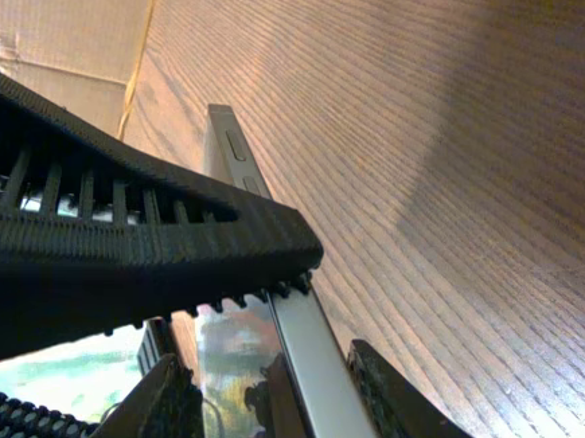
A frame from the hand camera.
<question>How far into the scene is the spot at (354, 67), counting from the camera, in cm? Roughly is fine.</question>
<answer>25 cm</answer>
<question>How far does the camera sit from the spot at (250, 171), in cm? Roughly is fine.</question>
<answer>10 cm</answer>
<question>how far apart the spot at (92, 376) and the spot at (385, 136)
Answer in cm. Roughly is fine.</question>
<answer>102 cm</answer>
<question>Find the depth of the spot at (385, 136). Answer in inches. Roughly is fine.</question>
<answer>9 in</answer>
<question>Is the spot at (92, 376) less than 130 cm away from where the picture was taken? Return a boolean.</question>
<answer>true</answer>
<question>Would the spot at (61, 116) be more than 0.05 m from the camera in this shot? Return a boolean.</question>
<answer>true</answer>
